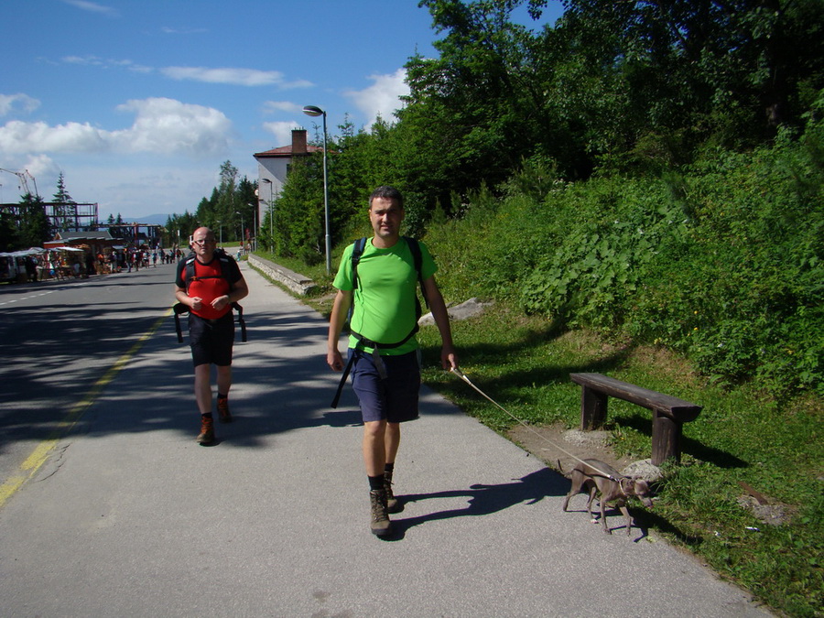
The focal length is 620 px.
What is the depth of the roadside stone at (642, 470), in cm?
422.7
